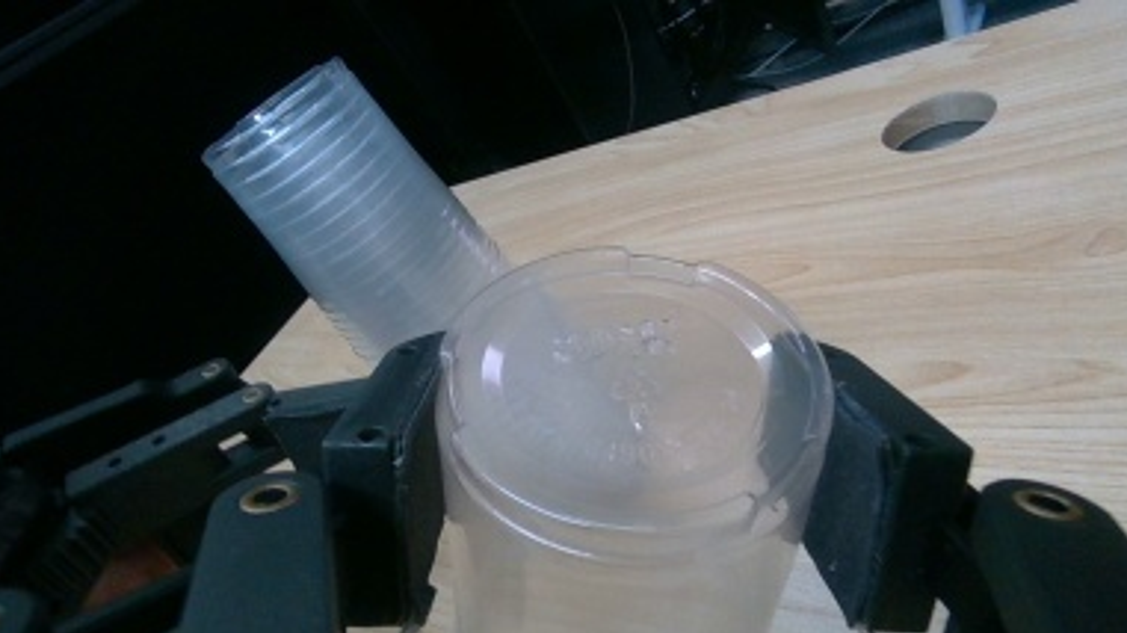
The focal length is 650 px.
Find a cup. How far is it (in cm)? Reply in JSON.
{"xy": [634, 400], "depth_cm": 8.5}
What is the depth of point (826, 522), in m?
0.086
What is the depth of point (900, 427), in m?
0.074
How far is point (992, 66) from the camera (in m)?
0.329
